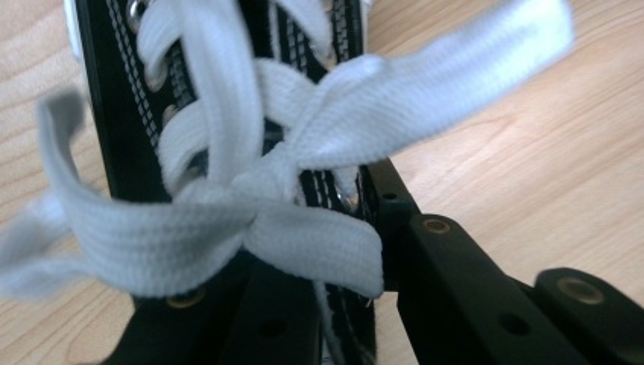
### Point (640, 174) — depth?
5.9 inches

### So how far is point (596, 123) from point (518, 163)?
1.6 inches

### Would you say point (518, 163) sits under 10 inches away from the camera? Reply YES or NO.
YES

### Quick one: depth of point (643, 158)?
5.9 inches

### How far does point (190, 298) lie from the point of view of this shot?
2.4 inches

